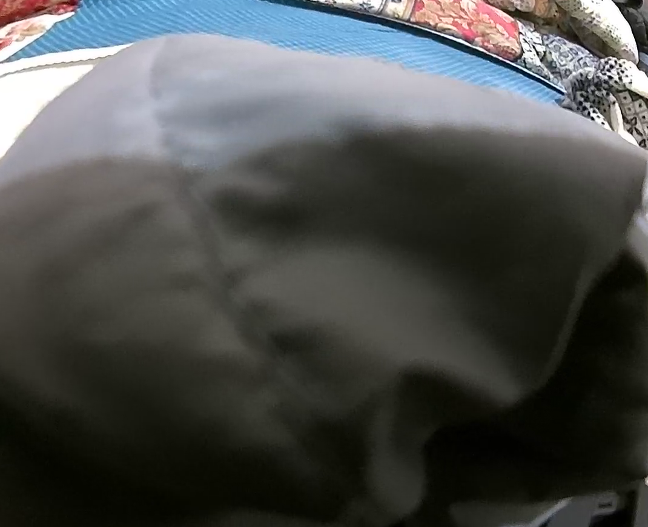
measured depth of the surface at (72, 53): 26.8 centimetres.
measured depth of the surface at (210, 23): 36.6 centimetres.
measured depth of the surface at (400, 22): 52.5 centimetres.
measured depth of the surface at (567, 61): 61.0 centimetres.
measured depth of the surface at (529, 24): 62.3 centimetres.
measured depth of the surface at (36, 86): 19.9 centimetres.
